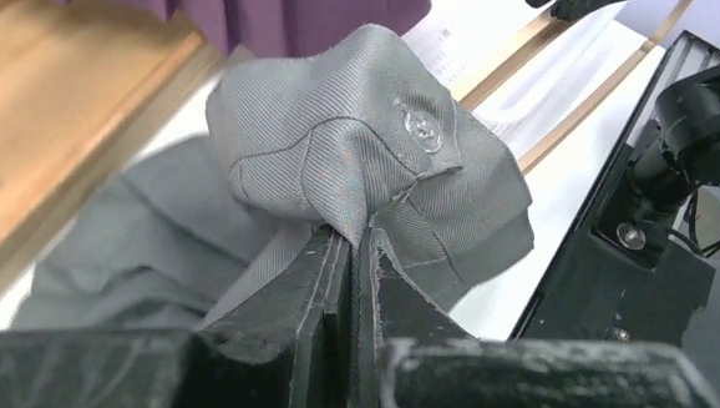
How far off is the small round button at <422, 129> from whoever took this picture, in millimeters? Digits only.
160
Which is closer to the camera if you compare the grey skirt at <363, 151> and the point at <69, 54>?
grey skirt at <363, 151>
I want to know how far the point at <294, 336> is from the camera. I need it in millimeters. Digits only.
75
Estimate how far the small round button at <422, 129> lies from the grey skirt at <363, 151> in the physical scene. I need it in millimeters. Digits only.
26
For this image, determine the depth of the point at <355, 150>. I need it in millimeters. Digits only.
141
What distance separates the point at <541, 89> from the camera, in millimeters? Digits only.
597
